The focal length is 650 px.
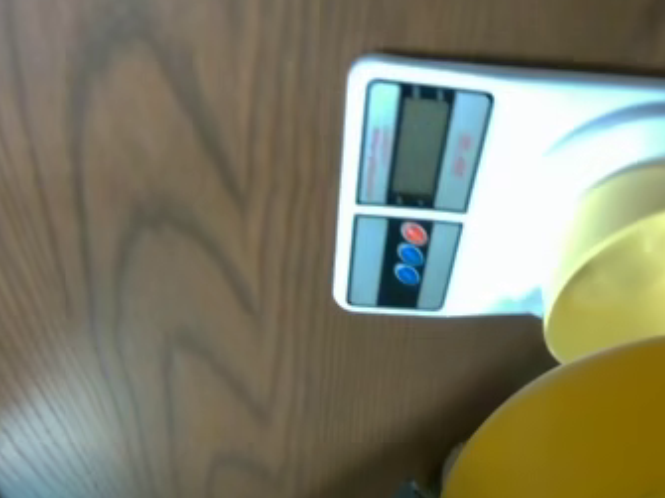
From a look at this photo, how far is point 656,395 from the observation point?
0.067 m

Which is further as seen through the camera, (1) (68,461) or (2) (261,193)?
(1) (68,461)

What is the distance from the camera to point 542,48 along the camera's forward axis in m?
0.285

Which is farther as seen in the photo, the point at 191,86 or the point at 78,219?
the point at 78,219

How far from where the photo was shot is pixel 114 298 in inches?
14.63

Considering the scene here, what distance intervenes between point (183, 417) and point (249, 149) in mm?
220

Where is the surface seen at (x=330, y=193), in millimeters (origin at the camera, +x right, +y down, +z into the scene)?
(1, -28, 333)

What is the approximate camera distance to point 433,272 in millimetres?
349

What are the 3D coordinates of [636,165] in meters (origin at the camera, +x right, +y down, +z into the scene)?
(0.141, -0.040, 0.284)

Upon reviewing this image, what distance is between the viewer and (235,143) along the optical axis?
31.1cm

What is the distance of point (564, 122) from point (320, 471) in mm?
355

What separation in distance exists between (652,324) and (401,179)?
15.9cm

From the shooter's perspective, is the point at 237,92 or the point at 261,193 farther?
the point at 261,193

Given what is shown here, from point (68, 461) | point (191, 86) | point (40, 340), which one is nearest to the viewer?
point (191, 86)

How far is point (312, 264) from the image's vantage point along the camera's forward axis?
365mm

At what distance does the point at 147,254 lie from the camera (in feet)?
1.155

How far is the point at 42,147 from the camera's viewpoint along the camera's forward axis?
1.008 feet

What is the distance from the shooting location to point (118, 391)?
0.427m

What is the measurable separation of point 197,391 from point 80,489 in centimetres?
14.5

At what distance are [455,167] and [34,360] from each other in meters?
0.266

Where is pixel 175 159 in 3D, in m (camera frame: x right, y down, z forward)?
(-0.069, -0.040, 0.315)

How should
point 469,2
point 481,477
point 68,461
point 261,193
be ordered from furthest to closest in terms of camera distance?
point 68,461 > point 261,193 > point 469,2 > point 481,477
